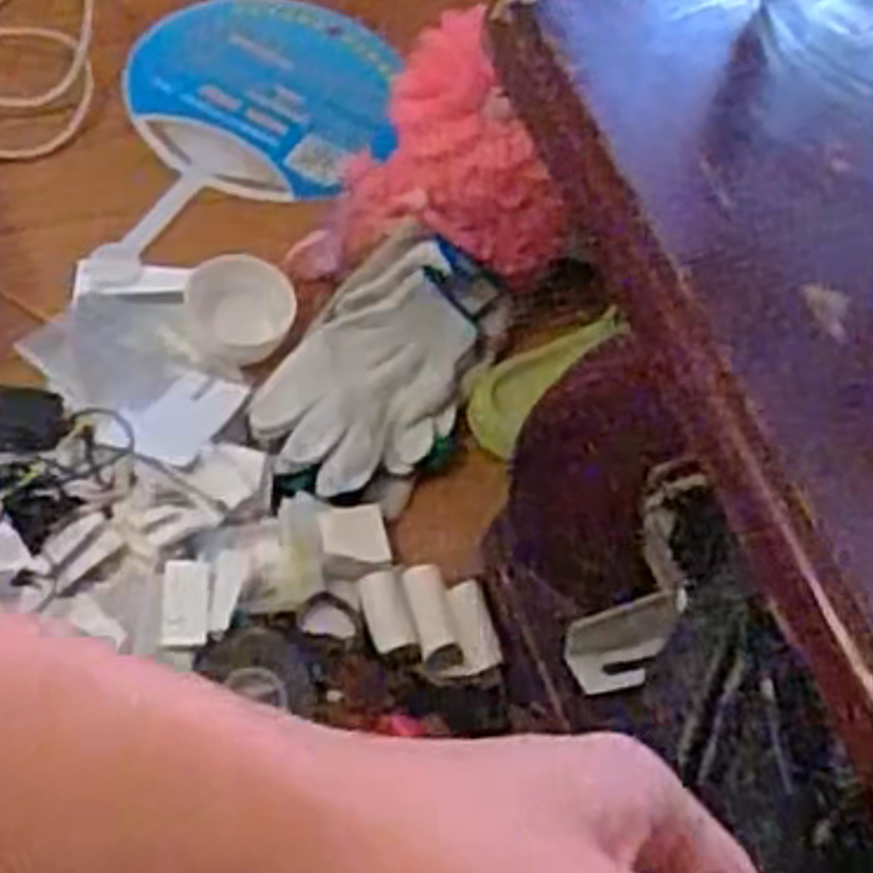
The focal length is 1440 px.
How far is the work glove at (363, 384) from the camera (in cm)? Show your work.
Endpoints: (449, 260), (277, 474)
True size ≈ 20.6 cm
Size in the image = √((449 − 277)² + (474 − 260)²) = 275 px
Distance from the camera = focal length × true size / size in the image = 1440 × 20.6 / 275 = 107.9 cm
